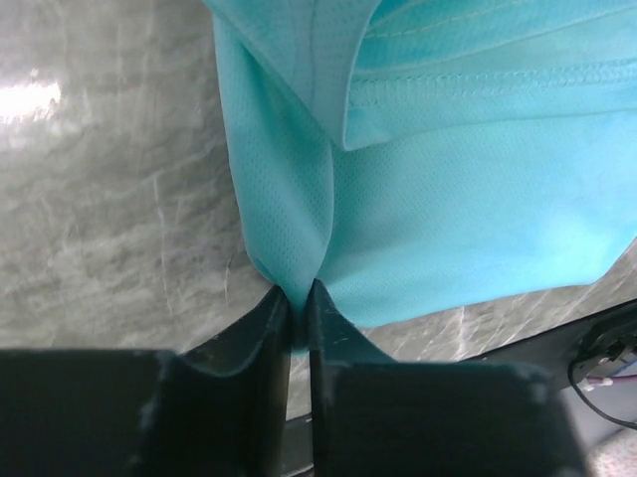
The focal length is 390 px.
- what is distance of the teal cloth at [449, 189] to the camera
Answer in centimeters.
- It's roughly 15.4 cm from the lens.
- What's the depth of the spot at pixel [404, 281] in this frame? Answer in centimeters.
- That's 17.7 cm.
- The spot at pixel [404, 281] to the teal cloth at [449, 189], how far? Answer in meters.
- roughly 0.047 m
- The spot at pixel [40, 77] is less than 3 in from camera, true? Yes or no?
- No
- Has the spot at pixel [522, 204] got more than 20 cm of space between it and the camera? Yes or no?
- No
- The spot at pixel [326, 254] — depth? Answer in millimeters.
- Depth: 153 mm.
